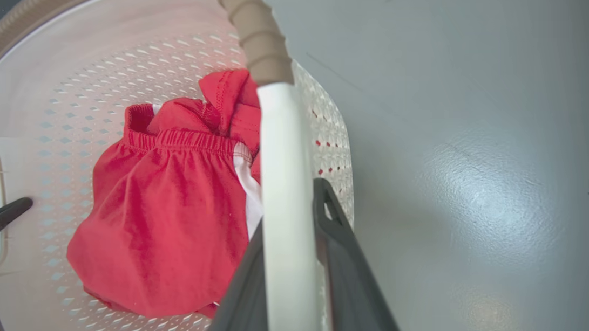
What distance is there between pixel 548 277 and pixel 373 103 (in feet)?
0.48

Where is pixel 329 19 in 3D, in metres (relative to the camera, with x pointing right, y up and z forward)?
(0.028, 0.114, 0.204)

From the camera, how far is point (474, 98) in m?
0.16

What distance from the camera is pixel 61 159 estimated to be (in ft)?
0.75

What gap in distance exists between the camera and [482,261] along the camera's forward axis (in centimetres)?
16.0

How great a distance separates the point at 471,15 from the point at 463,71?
36 mm

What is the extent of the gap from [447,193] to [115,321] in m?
0.26

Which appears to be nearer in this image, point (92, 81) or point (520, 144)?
point (520, 144)

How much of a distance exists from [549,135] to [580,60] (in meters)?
0.04

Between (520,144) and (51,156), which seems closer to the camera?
(520,144)

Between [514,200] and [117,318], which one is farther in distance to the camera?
[117,318]

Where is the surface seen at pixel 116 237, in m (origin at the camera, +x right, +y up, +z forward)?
(-0.111, -0.045, 0.162)

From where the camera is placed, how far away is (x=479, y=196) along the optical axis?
160mm

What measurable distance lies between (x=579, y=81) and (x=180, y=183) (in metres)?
0.23

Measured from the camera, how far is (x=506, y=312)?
154 mm

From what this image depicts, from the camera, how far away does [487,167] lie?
0.16 meters

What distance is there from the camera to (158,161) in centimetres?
17.4

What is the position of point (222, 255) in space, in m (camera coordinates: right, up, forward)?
(-0.041, -0.052, 0.153)

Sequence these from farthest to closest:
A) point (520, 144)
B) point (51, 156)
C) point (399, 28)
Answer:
point (51, 156) > point (399, 28) > point (520, 144)

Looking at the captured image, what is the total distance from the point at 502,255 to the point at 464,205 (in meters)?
0.04

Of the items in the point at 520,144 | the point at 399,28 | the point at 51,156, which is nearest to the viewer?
the point at 520,144

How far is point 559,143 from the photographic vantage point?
0.14m

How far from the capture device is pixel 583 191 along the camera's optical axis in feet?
0.45
